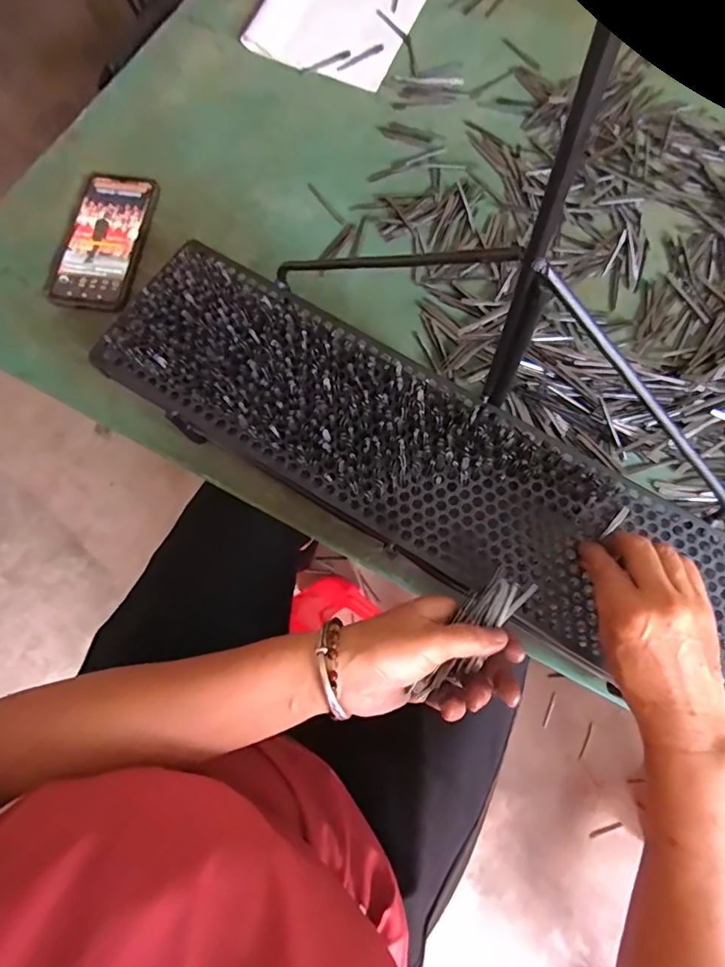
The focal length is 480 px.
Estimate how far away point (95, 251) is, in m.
0.496
